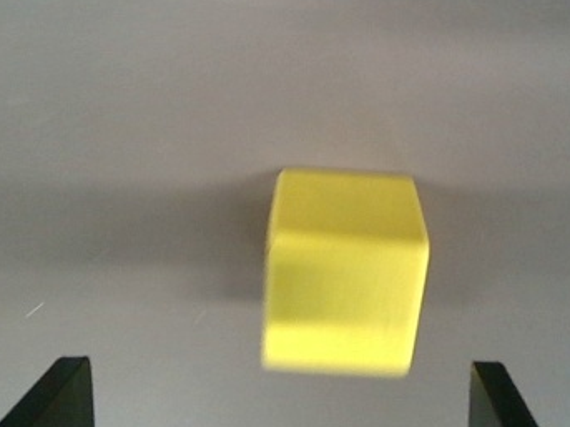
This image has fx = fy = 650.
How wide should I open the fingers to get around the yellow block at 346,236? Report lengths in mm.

49 millimetres.

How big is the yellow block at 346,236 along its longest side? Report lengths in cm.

7.0 centimetres.

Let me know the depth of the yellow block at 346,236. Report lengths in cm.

20.0 centimetres.

